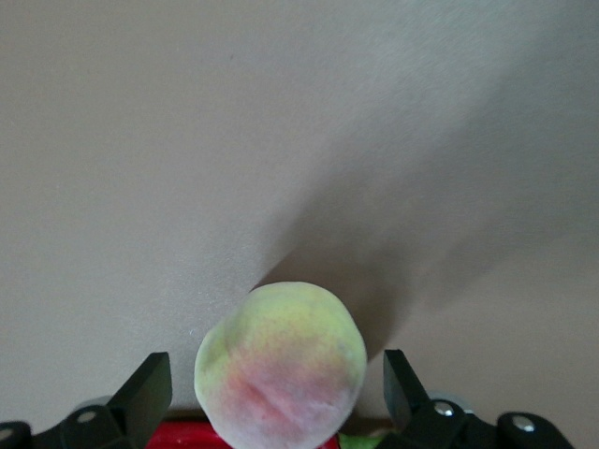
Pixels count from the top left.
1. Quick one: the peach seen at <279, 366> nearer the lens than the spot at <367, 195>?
yes
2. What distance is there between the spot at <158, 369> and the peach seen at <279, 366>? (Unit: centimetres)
4.8 centimetres
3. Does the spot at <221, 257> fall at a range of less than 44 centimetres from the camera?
yes
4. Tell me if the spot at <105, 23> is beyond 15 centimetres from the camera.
yes
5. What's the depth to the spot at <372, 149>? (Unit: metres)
Estimated at 0.177 metres.
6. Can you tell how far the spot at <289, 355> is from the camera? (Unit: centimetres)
Depth: 15.2 centimetres.
